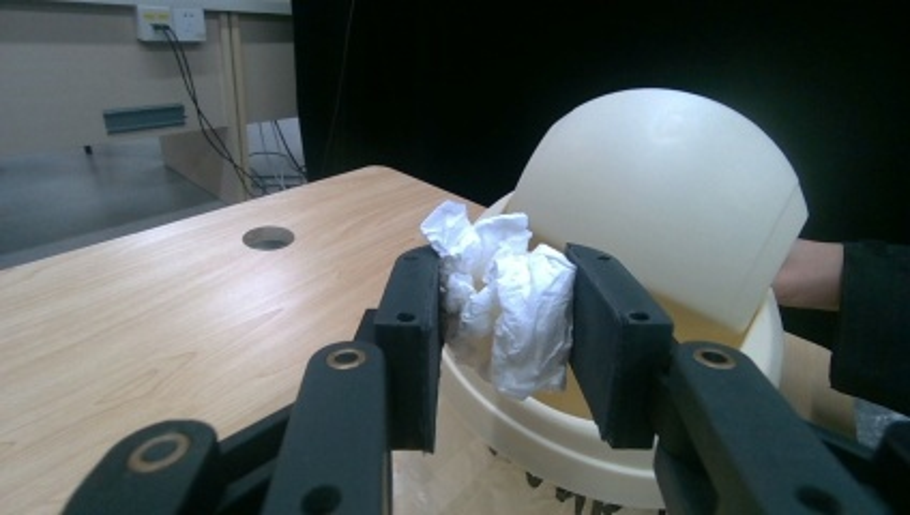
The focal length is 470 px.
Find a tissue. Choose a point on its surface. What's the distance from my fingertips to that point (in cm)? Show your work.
Where the fingertips would meet: pixel (495, 288), depth ≈ 11.4 cm
Tissue: pixel (507, 295), depth ≈ 9.0 cm
Ahead = object depth - fingertip depth = 9.0 - 11.4 = -2.4 cm
Right of the fingertips ≈ 0.0 cm
Down from the fingertips ≈ 0.0 cm
Straight-line distance = √(ahead² + right² + down²) = √((-2.4)² + 0.0² + 0.0²) = 2.4 cm
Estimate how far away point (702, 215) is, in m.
0.139
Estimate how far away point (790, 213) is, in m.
0.139
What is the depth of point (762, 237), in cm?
13.8
